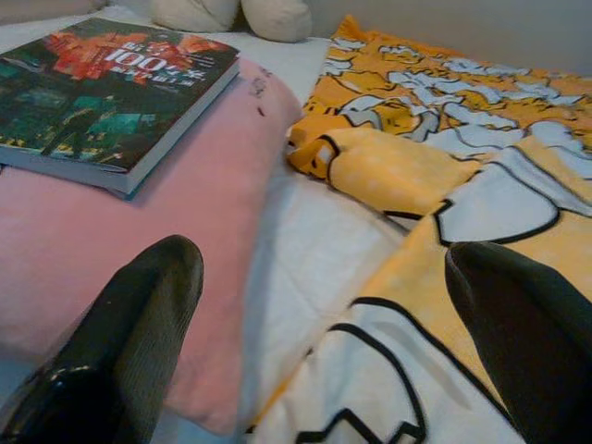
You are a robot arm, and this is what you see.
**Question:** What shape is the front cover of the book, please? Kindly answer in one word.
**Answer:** Rectangular

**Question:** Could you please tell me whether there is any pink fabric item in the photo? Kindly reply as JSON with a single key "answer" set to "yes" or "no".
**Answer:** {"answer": "yes"}

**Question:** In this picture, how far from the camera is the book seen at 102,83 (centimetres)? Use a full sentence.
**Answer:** Looking through the camera, the book seen at 102,83 is about 26.0 cm away.

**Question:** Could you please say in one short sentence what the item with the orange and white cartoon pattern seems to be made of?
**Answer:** It seems to be made of soft fabric.

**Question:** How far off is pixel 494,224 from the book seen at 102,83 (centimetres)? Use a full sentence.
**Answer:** The estimated distance from pixel 494,224 to the book seen at 102,83 is 30.9 cm.

